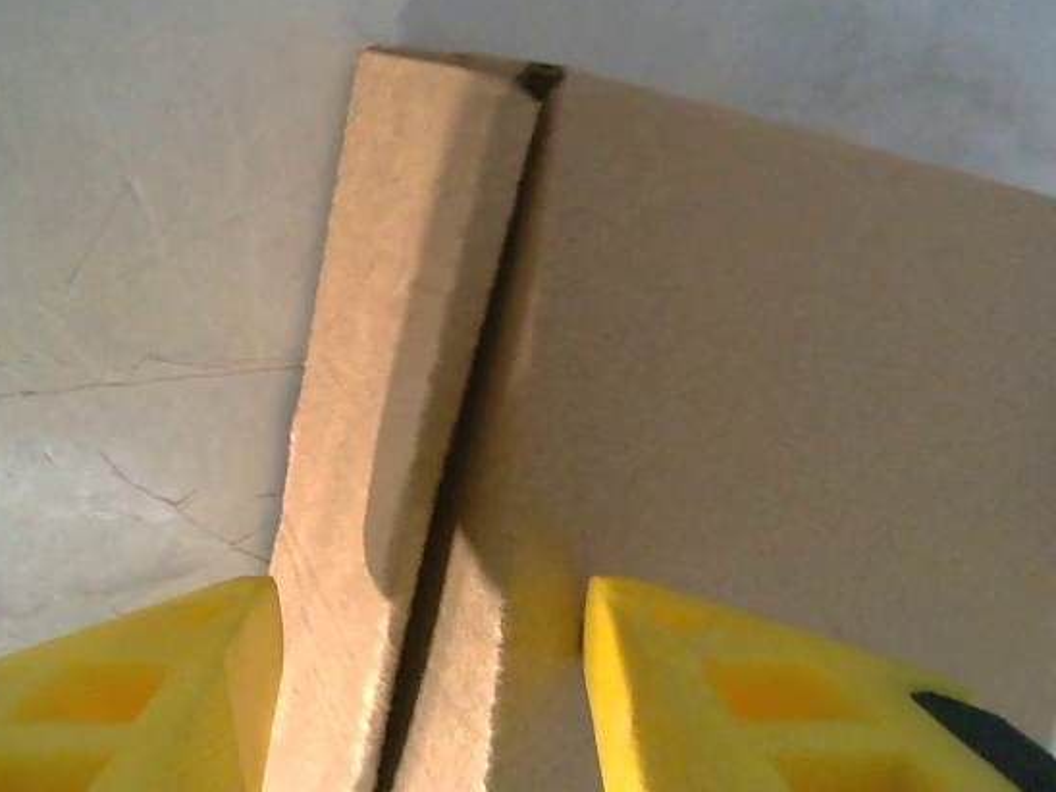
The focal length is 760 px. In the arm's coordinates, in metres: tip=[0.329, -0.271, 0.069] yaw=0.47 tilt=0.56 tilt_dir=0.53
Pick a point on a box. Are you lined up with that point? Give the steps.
Box: pixel (403, 369)
Spot straight below the gripper: (428, 610)
Error right in the image: about 0.004 m
Error up in the image: about 0.027 m
Image right, in the arm's axes = (cos(yaw), sin(yaw)) = (cos(0.47), sin(0.47)) = (0.892, 0.453)
Image up, in the arm's axes = (-sin(yaw), cos(yaw)) = (-0.453, 0.892)
Move = error right * image right + error up * image up = 0.004 * (0.892, 0.453) + 0.027 * (-0.453, 0.892) = (-0.009, 0.026) m
New position = tip + move = (0.329, -0.271) + (-0.009, 0.026) = (0.320, -0.245) m
Distance to move = sqrt((-0.009)^2 + 0.026^2) = 0.028 m
Lined up (within 0.02 m)? 0.028 >= 0.02, so no
